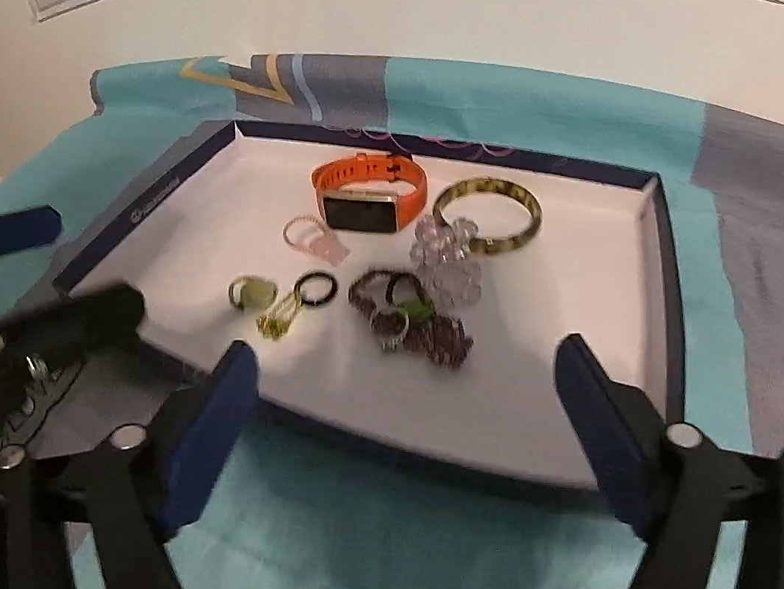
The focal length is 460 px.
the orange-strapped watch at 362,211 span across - 61 millimetres
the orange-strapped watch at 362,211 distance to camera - 246 millimetres
